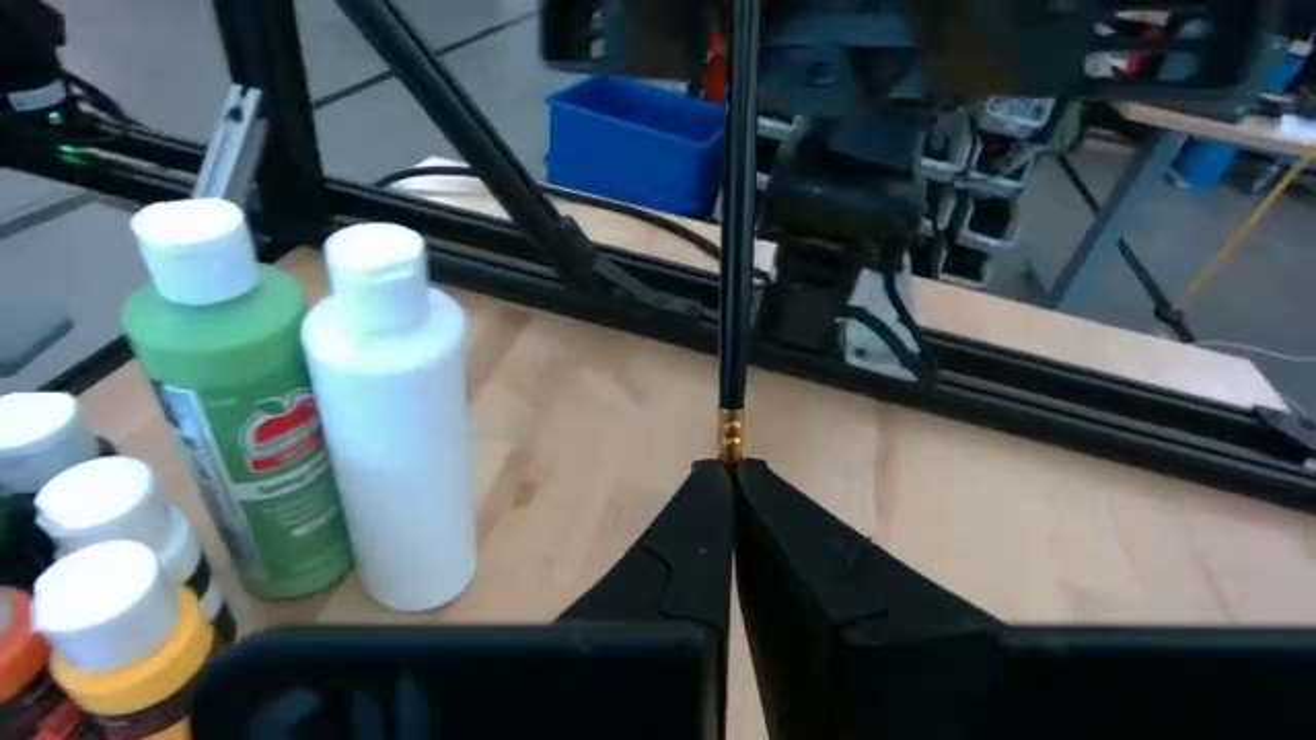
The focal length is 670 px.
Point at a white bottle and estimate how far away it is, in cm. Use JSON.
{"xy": [385, 327], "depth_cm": 19.9}
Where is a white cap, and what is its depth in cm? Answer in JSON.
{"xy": [194, 235], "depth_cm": 18.6}
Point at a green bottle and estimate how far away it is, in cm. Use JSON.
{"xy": [212, 317], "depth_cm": 19.5}
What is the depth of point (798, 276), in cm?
40.6
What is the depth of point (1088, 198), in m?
2.831
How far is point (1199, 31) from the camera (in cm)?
14.2
